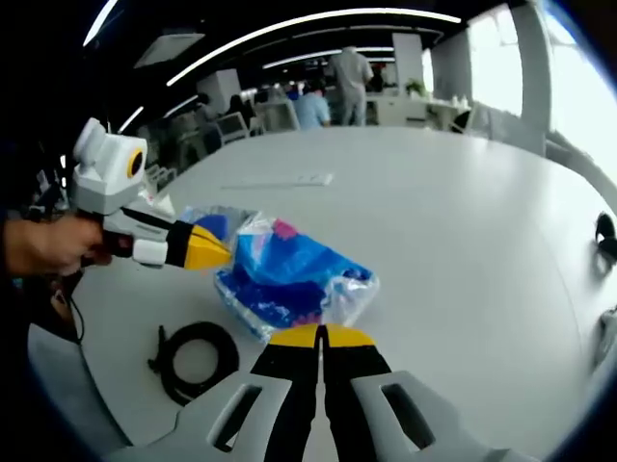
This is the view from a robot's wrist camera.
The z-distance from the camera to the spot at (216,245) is 18 centimeters.
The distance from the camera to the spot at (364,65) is 182 centimeters.
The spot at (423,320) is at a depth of 17 centimeters.
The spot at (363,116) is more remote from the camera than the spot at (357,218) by 197 centimeters.
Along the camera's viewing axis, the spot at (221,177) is 58 centimeters out.
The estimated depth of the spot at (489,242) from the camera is 23 centimeters.
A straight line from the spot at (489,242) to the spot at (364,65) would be 264 centimeters long.
